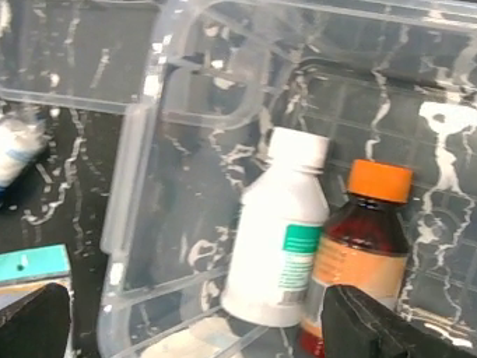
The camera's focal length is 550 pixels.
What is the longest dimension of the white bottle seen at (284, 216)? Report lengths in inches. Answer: ~3.9in
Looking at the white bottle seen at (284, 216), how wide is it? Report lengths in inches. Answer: ~1.6in
